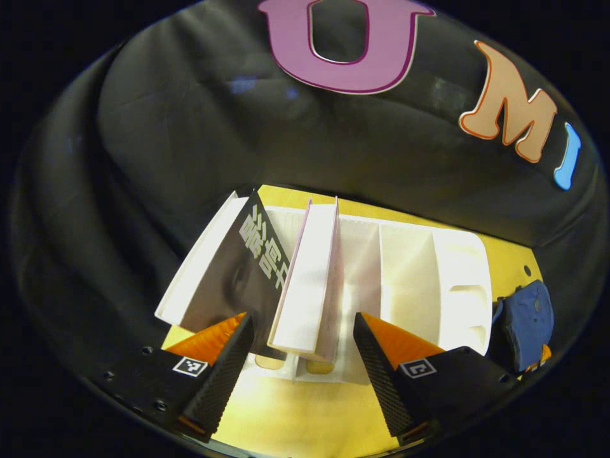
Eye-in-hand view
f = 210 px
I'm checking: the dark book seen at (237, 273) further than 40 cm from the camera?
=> no
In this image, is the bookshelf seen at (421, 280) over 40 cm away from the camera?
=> no
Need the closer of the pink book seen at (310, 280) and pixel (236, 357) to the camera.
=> pixel (236, 357)
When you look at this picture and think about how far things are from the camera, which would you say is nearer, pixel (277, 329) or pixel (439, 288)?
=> pixel (277, 329)
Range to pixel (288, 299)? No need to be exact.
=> about 13 cm
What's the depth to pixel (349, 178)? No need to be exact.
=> about 48 cm
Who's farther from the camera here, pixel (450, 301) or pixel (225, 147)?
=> pixel (225, 147)
